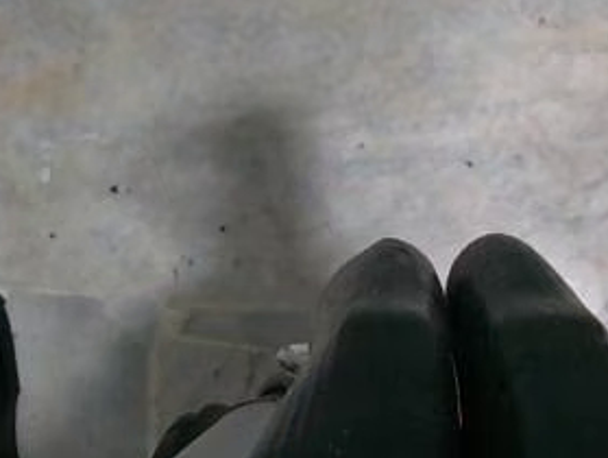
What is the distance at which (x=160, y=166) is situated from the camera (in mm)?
681

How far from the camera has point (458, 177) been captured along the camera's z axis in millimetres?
654

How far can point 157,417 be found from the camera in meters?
0.669

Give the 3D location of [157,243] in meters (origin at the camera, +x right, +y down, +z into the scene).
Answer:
(-0.109, 0.011, 0.678)

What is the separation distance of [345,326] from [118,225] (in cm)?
62.4

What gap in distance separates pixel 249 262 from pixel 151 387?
0.389 feet

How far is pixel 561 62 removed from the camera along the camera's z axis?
645 millimetres

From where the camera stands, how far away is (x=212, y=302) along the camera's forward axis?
0.669 m

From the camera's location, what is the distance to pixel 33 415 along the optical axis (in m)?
0.683

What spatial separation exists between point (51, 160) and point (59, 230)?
0.054 metres

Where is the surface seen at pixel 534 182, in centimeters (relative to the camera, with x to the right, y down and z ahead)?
(17.2, -3.5, 64.8)

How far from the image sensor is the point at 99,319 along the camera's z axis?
681 mm

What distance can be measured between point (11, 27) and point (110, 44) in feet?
0.259

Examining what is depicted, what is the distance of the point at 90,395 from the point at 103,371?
0.021 metres

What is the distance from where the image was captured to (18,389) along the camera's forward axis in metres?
0.684

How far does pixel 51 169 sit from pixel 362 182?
0.239 meters

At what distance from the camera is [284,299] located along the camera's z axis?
2.176 feet

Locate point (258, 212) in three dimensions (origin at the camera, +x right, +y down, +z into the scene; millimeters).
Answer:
(-33, -12, 669)
